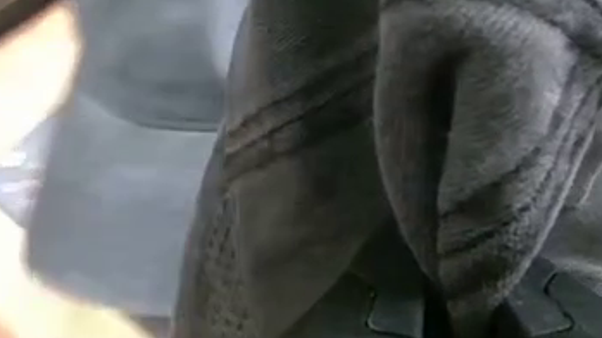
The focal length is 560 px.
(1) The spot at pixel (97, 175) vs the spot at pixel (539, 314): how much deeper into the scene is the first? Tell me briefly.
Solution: Around 0.190m, I think.
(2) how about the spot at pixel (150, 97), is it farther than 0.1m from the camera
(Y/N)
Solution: Y
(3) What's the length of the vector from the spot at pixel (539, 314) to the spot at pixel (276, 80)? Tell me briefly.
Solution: About 0.073m.
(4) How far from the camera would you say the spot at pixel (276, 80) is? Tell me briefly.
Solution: Close to 0.117m.
